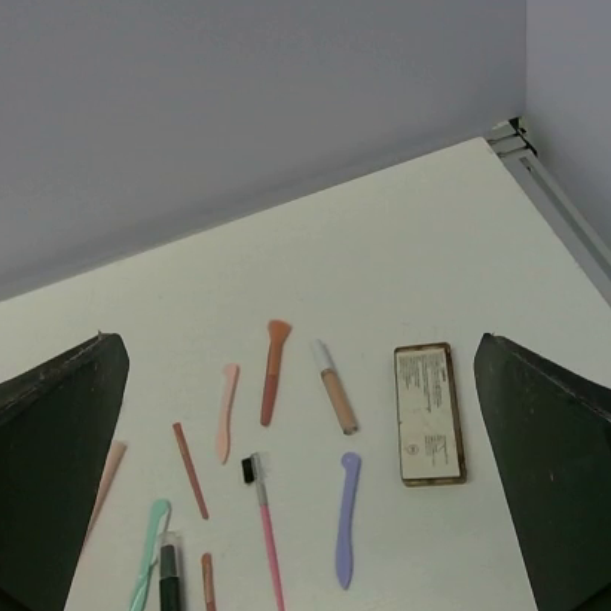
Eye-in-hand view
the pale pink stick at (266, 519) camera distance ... 483 mm
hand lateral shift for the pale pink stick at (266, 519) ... Left: 25 mm
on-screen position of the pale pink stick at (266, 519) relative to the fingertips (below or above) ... Below
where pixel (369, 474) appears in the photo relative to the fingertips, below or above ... Below
